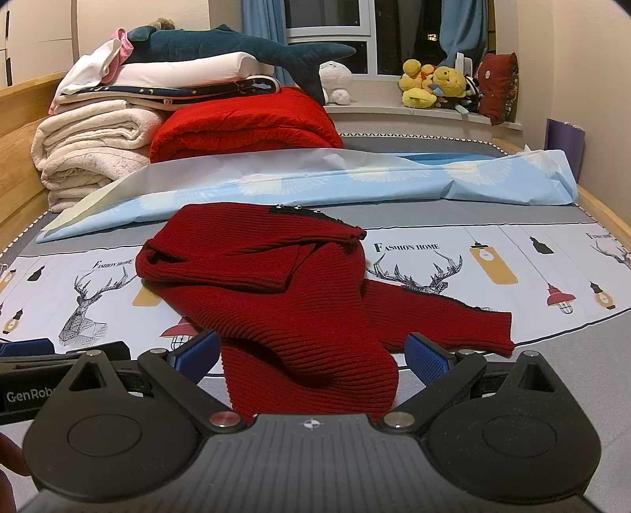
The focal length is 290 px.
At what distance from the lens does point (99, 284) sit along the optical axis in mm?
484

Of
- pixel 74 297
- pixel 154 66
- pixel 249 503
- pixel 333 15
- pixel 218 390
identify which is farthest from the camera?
pixel 333 15

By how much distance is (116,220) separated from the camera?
26.62 inches

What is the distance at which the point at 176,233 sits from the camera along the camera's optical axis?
0.542 metres

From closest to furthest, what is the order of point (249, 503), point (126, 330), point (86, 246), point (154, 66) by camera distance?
point (249, 503), point (126, 330), point (86, 246), point (154, 66)

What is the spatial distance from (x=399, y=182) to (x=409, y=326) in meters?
0.466

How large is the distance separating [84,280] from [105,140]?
0.536 meters

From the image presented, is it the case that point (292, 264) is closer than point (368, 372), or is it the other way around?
point (368, 372)

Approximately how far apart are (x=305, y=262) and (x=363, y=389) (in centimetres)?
19.5

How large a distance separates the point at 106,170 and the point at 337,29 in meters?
1.774

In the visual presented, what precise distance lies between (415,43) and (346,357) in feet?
7.369

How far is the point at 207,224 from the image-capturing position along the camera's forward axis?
21.15 inches

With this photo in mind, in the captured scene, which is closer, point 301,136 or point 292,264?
point 292,264

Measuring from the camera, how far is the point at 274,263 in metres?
0.404

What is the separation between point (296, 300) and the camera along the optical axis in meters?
0.344

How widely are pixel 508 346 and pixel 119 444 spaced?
404mm

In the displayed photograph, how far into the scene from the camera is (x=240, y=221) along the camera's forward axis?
0.518 meters

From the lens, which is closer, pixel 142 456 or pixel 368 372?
pixel 142 456

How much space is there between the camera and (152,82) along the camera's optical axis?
2.341 feet

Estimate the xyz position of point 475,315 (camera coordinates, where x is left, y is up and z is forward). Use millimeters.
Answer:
(-228, -72, 365)

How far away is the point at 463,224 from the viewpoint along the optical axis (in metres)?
0.584

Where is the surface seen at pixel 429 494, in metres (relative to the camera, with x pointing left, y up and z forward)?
(-0.019, -0.038, 0.035)

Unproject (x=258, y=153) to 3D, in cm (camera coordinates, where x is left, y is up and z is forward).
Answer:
(15.0, 30.3, 76.7)
